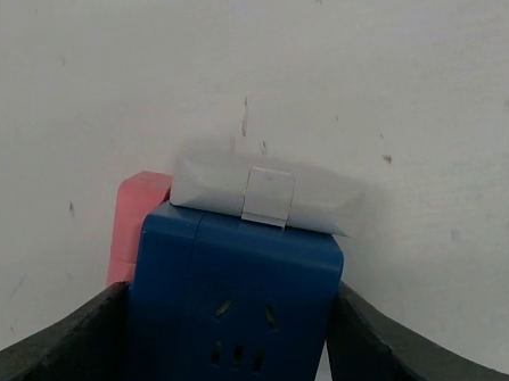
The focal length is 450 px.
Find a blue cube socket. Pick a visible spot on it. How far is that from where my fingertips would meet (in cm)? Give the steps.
Where the fingertips would meet: pixel (229, 286), depth ≈ 14.8 cm
Blue cube socket: pixel (230, 299), depth ≈ 12.6 cm
Forward = object depth - fingertip depth = 12.6 - 14.8 = -2.2 cm
Right of the fingertips ≈ 0.1 cm
Down from the fingertips ≈ 0.0 cm
Total distance = sqrt(forward^2 + right^2 + down^2) = sqrt((-2.2)^2 + 0.1^2 + 0.0^2) = 2.2 cm
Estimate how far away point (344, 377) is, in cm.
11.7
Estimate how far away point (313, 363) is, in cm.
12.8
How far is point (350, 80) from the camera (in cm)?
19.5
